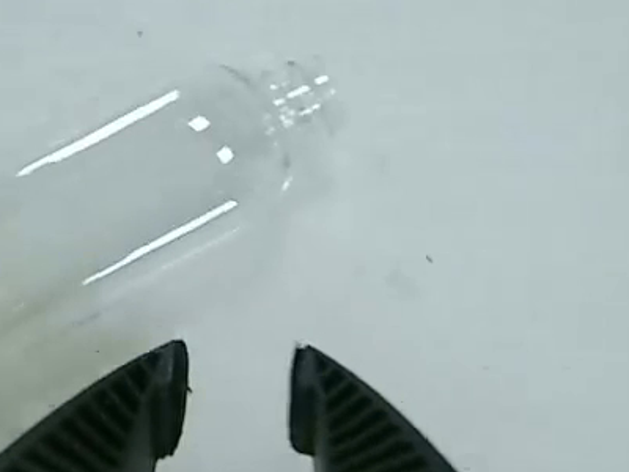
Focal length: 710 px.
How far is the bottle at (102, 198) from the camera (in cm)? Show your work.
Physical span ≈ 4.1 cm
Edges: (70, 140), (147, 279)
Apparent span = sqrt((147 - 70)^2 + (279 - 140)^2) = 159 px
Distance = focal length * physical span / apparent span = 710 * 4.1 / 159 = 18.3 cm
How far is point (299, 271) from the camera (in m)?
0.186
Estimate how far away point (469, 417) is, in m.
0.194
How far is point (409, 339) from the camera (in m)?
0.190
